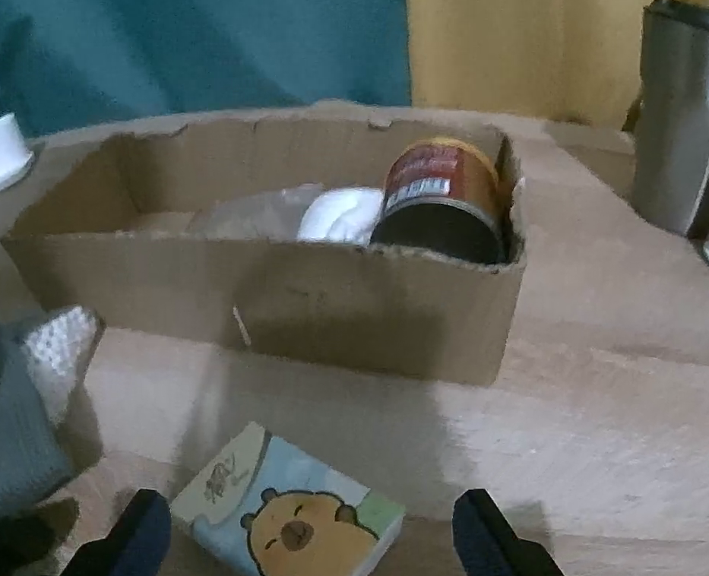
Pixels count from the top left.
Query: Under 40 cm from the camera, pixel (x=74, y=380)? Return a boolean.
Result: true
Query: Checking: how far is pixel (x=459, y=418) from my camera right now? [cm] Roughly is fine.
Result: Pixel (x=459, y=418) sits about 18 cm away.
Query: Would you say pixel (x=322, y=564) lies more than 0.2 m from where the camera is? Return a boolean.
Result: false
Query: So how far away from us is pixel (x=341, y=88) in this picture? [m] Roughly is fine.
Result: Around 0.50 m.
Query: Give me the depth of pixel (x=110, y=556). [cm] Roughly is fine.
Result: Roughly 7 cm.
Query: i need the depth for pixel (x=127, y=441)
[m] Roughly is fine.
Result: Somewhere near 0.18 m.
